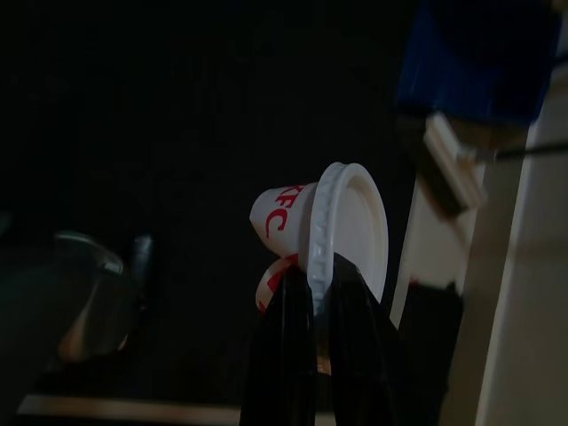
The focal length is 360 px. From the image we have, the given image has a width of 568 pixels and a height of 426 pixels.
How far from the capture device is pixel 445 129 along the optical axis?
21.66 inches

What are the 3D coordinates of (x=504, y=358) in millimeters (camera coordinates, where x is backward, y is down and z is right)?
(-508, 212, 313)

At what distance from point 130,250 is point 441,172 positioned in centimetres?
52.3

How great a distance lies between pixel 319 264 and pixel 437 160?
1.772 feet

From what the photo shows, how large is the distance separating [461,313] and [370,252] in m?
0.535

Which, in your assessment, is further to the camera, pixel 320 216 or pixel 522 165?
pixel 522 165

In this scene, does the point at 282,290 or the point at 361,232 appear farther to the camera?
the point at 361,232

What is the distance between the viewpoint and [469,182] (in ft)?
1.823

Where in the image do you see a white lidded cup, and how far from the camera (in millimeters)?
[323,231], 88 millimeters

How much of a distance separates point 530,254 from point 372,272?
483 millimetres

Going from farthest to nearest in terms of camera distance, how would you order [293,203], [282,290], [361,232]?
[361,232] > [293,203] > [282,290]

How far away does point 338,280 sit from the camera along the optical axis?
0.273 feet

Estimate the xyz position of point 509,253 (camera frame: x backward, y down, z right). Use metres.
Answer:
(-0.542, 0.068, 0.342)

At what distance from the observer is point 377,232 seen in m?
0.151

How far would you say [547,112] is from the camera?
54.1cm

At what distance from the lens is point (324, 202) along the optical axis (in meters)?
0.093

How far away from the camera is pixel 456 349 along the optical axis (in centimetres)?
58.5

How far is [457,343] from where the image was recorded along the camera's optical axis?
58.6 centimetres
